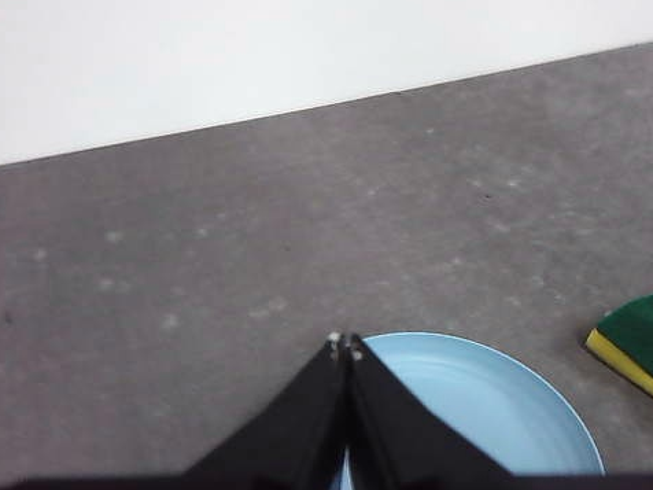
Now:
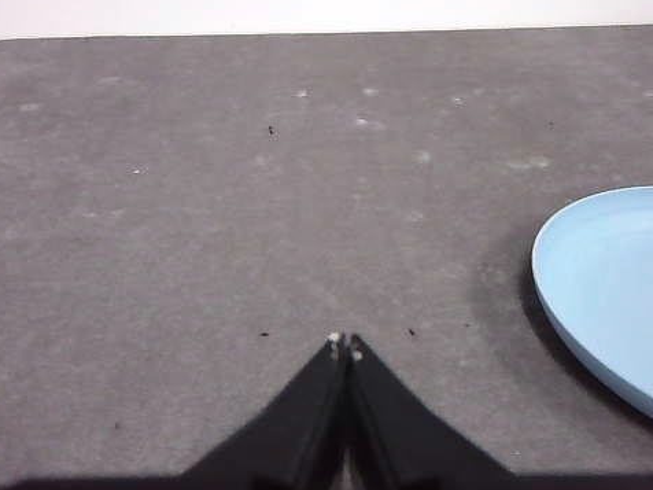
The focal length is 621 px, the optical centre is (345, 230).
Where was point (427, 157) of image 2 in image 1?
[174, 321]
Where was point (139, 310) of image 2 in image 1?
out of view
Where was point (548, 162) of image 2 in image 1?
[284, 303]
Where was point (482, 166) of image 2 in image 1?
[226, 323]
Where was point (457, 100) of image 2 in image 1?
[202, 233]
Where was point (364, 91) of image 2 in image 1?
[108, 236]
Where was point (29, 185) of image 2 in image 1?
out of view
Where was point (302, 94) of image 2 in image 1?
[41, 254]
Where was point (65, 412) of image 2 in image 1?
out of view
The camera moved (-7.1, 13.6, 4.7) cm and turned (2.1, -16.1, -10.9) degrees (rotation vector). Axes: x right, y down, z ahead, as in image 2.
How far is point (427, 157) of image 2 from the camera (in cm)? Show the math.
Match in image 1: (174, 321)
Lens distortion: small
Without the rotation = (174, 321) rotated by (-2.1, 16.1, 10.9) degrees = (336, 324)
Parallax in y = 324 - 157 = 167 px
Pixels from centre = 324 - 230 = 94 px
Depth = (focal length * move down - pixels from centre * move ahead) / parallax = (621 * 13.6 - 94 * 4.7) / 167 = (8445.6 - 441.8) / 167 = 8003.8 / 167 = 47.9 cm
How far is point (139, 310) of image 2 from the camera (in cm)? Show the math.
Match in image 1: out of view, so can't triangulate
Depth ≈ 32.3 cm
